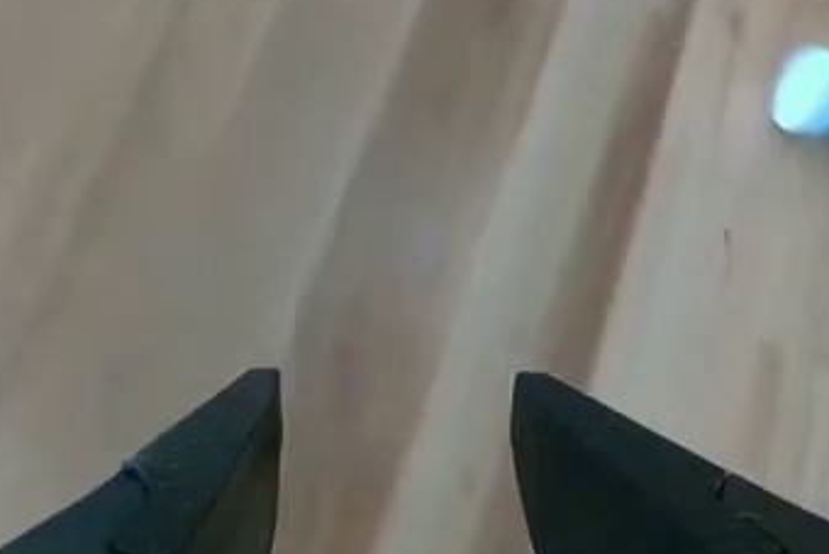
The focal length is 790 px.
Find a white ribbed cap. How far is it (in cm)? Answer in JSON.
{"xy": [818, 71], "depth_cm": 24.7}
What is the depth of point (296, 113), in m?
0.246
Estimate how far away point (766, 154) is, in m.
0.258
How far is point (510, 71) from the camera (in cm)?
25.7
